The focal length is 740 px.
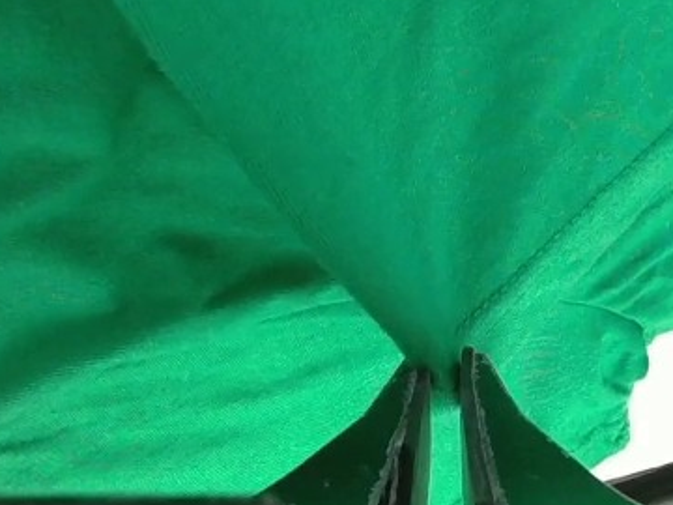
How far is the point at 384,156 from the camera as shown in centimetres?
14.5

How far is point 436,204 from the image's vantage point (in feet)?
0.498

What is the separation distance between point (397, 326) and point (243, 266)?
3.5 centimetres

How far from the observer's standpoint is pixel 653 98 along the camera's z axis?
15.9 cm

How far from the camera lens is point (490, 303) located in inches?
6.45

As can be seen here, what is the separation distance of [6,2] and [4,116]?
0.018m

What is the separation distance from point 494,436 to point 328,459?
0.076 ft

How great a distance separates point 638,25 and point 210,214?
97 mm

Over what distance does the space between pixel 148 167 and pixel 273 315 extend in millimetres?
47

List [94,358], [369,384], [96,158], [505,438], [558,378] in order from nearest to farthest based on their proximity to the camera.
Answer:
1. [505,438]
2. [96,158]
3. [94,358]
4. [369,384]
5. [558,378]

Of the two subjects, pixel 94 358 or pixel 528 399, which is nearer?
pixel 94 358

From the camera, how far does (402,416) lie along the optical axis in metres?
0.109

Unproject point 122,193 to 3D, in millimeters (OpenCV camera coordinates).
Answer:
(-38, -10, 138)

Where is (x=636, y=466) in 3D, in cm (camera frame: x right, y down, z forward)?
(14.1, 10.1, 32.5)

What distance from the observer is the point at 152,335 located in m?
0.157

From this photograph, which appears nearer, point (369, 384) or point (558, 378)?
point (369, 384)

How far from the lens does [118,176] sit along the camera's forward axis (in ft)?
0.446

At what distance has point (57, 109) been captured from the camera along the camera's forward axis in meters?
0.123

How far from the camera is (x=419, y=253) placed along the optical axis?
151 millimetres

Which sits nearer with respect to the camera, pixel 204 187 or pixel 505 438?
pixel 505 438

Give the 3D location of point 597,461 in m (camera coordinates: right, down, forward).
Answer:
(0.102, 0.082, 0.275)

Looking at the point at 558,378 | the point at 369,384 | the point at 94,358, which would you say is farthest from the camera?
the point at 558,378

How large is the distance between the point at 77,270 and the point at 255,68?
5.0cm
